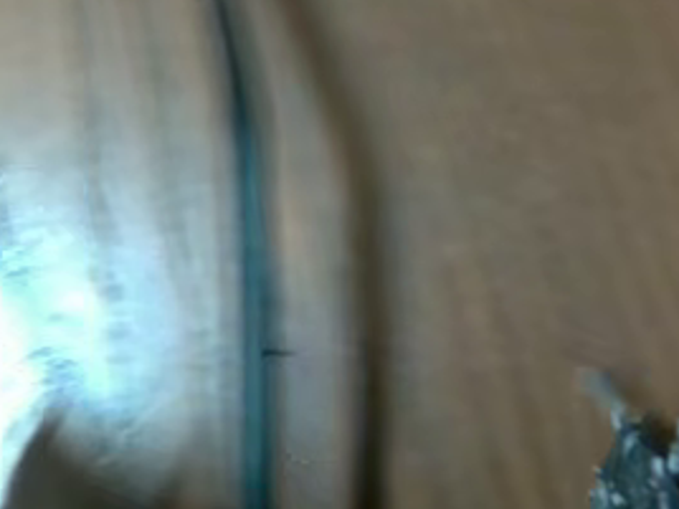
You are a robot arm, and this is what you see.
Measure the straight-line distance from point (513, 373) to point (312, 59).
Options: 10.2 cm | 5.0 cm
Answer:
5.0 cm
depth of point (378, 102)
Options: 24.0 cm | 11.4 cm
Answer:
11.4 cm
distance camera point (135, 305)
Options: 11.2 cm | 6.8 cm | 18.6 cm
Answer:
11.2 cm
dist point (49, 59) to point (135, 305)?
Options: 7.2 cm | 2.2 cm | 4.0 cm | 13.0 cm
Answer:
4.0 cm
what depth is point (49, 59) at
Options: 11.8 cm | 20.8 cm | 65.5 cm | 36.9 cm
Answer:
11.8 cm
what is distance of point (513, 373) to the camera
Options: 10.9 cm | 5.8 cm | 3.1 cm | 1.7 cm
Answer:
10.9 cm
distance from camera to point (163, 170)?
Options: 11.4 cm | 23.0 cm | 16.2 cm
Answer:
11.4 cm
